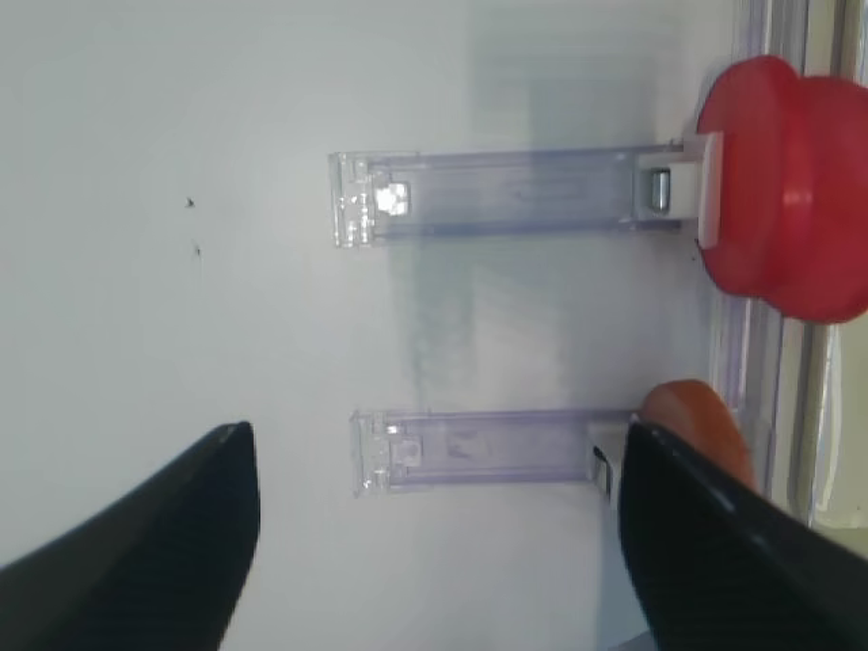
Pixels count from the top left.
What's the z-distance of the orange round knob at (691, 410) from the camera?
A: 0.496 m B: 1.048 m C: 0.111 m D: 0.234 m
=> D
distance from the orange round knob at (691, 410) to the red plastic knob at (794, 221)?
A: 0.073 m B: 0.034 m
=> A
